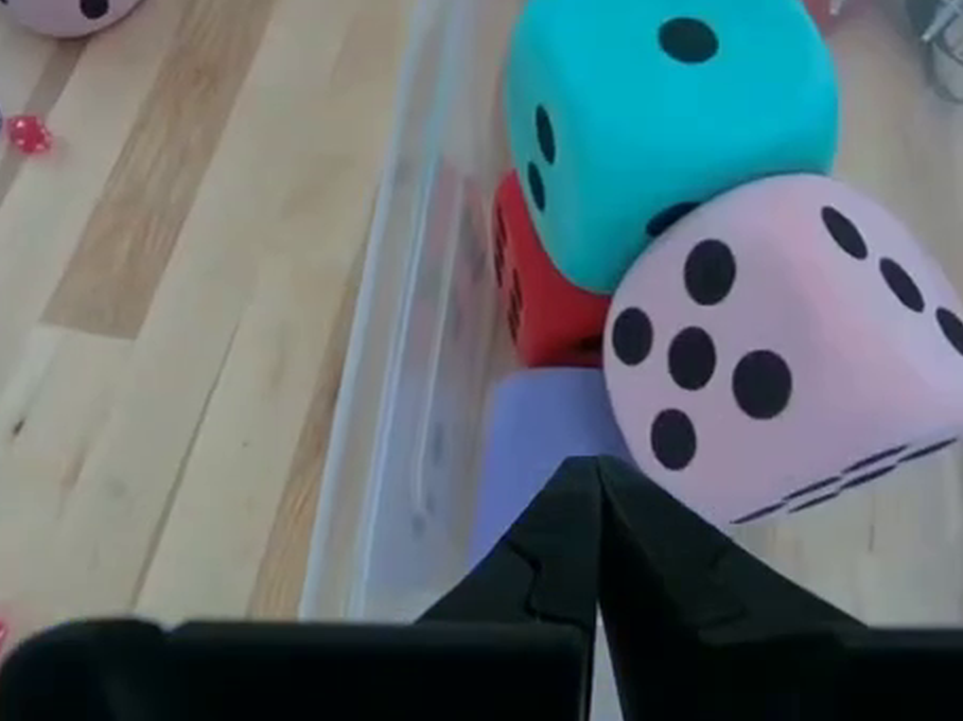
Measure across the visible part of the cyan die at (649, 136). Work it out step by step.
Physical span ≈ 10.2 cm
Endpoints: (510, 136), (836, 136)
Apparent span = 836 - 510 = 326 px
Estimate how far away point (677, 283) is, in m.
0.188
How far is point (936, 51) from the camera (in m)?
0.411
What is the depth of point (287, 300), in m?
0.331
